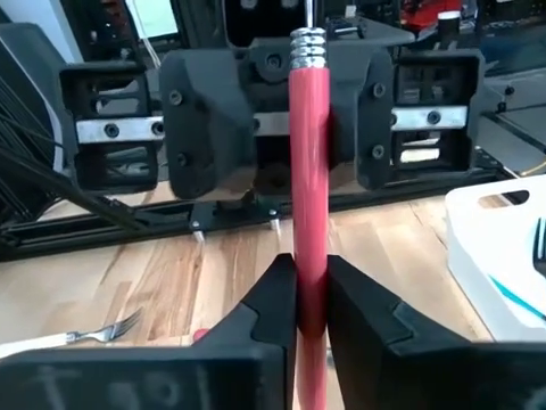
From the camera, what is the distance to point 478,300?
1.066 ft

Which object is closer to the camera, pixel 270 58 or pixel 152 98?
pixel 270 58

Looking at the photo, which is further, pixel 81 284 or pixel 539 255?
pixel 81 284

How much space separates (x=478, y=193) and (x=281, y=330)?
37.2cm

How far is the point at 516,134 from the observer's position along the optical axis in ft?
8.186

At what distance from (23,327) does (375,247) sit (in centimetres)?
41.5

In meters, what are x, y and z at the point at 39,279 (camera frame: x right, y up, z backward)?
(-0.310, -0.099, -0.491)

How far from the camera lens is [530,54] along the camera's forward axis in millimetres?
3059

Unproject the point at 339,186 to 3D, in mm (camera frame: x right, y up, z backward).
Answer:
(23, 7, -127)

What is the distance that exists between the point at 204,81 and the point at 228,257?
0.355 metres

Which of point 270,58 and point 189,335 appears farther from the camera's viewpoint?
point 189,335

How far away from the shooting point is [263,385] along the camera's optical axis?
0.037 meters

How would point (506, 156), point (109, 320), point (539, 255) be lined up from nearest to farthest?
1. point (539, 255)
2. point (109, 320)
3. point (506, 156)

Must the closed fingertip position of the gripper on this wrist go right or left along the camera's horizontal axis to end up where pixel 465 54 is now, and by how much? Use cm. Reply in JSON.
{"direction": "right", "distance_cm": 7.2}

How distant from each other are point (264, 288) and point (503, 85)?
146.98 inches

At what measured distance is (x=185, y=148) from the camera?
141mm

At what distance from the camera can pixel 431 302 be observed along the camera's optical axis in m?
0.358

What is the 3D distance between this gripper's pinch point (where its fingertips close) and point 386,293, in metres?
0.034

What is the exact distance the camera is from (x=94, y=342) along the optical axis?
382mm

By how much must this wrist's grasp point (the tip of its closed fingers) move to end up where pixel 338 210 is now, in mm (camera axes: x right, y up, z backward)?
(80, 12, -409)

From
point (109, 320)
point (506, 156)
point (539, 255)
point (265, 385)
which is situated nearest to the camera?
point (265, 385)

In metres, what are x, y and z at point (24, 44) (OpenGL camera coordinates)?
(-1.177, 0.758, -1.748)

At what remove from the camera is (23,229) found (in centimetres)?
57.2

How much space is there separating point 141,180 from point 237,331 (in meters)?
0.125

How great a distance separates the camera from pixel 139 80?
15.8 cm

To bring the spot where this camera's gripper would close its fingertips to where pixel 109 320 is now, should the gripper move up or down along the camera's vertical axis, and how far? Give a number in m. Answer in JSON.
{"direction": "down", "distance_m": 0.108}

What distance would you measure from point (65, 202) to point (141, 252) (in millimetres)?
259
